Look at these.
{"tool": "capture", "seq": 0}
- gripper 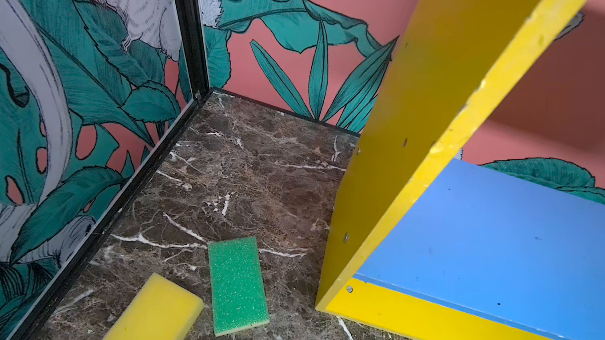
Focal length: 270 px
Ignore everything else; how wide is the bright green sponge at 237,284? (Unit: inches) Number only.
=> 2.6
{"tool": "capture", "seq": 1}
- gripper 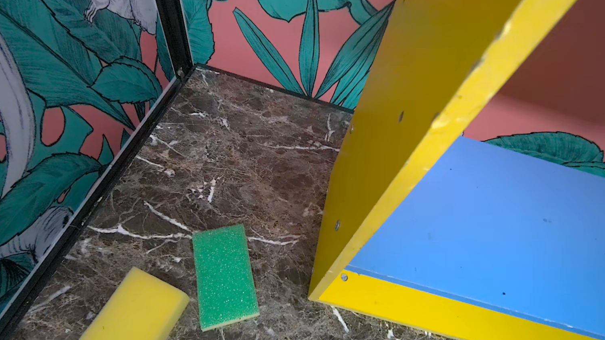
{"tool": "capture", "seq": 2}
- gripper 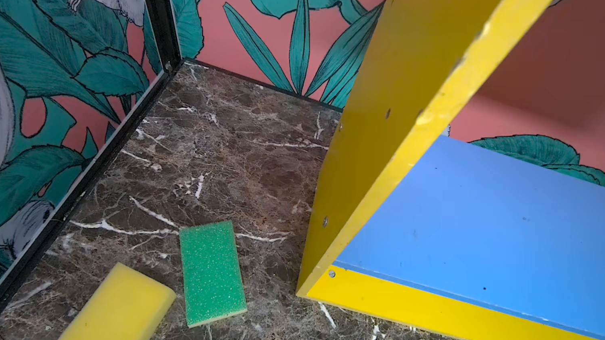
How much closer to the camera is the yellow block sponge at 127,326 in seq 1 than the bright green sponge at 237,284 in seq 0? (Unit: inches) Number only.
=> 2.9
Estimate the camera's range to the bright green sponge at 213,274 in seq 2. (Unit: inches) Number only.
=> 13.3
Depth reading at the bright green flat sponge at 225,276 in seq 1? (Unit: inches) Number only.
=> 13.4
